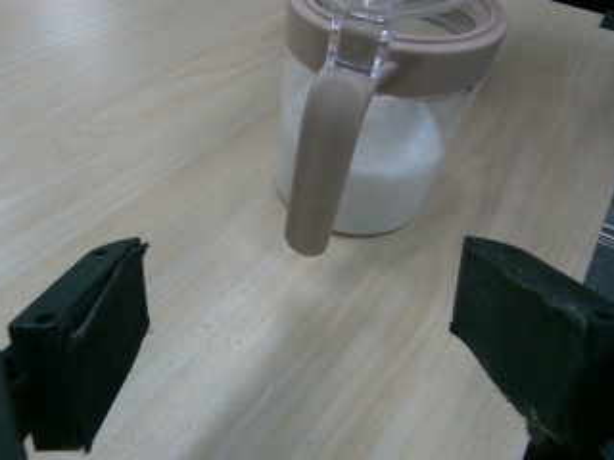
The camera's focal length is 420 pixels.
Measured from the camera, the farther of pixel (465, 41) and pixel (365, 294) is pixel (365, 294).
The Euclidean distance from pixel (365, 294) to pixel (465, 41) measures 10.2cm.
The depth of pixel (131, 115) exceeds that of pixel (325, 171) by 11.0cm.
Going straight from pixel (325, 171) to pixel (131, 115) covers 16.5cm.
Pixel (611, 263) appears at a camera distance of 98.4cm.
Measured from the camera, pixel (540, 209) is 23.1cm away.
